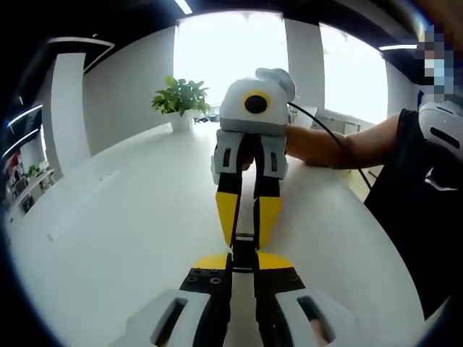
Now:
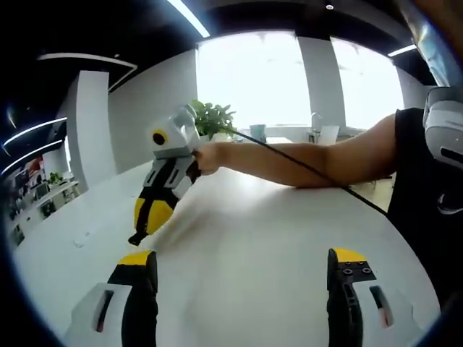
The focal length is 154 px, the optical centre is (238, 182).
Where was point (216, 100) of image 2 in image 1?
[191, 76]
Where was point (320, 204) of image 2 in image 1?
[292, 183]
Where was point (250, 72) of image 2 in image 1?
[230, 51]
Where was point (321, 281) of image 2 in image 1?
hidden
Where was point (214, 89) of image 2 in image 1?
[191, 66]
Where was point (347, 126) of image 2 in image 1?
[326, 109]
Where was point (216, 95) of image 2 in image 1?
[193, 72]
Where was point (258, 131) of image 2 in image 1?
hidden
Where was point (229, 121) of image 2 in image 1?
[202, 97]
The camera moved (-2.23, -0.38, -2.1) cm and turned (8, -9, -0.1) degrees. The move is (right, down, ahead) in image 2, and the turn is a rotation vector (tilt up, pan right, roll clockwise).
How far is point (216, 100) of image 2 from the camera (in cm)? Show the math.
In image 1: (191, 76)
Lens distortion: too large to triangulate
Depth by eye: about 211.4 cm
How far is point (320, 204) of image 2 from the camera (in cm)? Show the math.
In image 1: (292, 183)
Lens distortion: too large to triangulate
Depth by eye: about 26.3 cm
